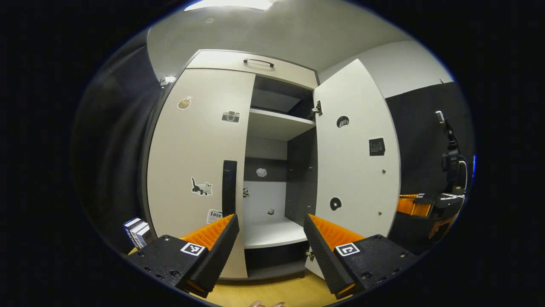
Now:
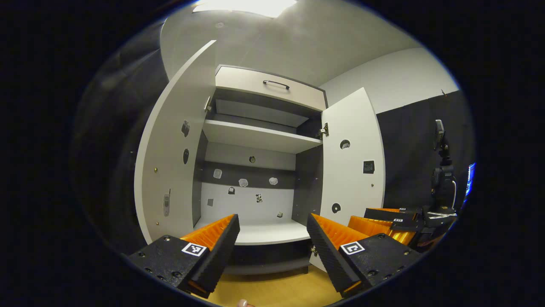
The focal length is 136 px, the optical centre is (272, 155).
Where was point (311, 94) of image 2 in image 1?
[299, 72]
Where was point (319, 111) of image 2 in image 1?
[310, 90]
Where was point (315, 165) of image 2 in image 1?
[309, 151]
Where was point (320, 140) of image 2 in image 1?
[313, 121]
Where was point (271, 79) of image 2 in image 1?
[253, 58]
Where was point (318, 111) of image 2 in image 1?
[309, 90]
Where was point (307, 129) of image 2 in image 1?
[299, 113]
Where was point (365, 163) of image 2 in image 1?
[371, 142]
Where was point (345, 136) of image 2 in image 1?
[342, 111]
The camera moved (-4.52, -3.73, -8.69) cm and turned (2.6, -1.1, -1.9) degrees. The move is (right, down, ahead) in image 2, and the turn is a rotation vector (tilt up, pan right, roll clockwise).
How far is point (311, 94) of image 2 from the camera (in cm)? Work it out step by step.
In image 1: (299, 72)
Lens distortion: too large to triangulate
Depth by eye ≈ 55.4 cm
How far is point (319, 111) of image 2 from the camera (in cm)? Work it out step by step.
In image 1: (310, 90)
Lens distortion: too large to triangulate
Depth by eye ≈ 55.4 cm
